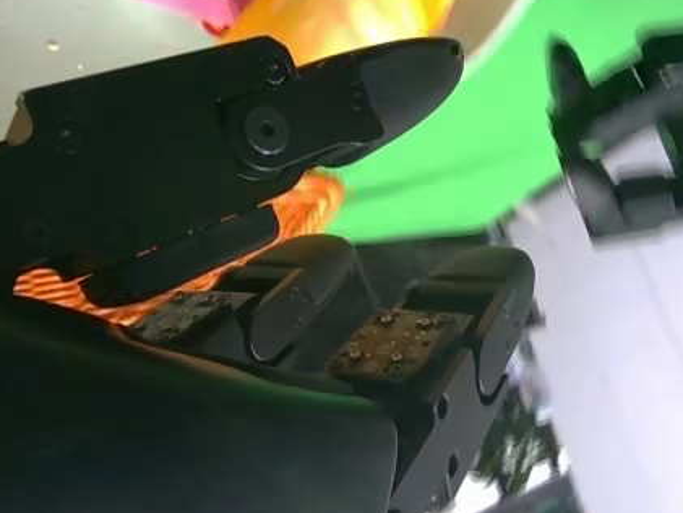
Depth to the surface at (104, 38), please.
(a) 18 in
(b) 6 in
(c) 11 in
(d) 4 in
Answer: (c) 11 in
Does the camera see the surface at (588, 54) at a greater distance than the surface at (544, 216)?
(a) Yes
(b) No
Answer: (b) No
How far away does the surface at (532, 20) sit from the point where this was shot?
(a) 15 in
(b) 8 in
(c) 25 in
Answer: (a) 15 in
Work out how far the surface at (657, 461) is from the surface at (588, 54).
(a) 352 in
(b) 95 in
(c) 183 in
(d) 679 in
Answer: (b) 95 in
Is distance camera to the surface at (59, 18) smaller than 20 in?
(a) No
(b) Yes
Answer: (b) Yes
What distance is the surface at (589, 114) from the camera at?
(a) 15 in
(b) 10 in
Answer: (b) 10 in
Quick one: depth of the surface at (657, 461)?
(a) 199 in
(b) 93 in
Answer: (b) 93 in
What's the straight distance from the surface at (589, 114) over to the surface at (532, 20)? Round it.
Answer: 5 in
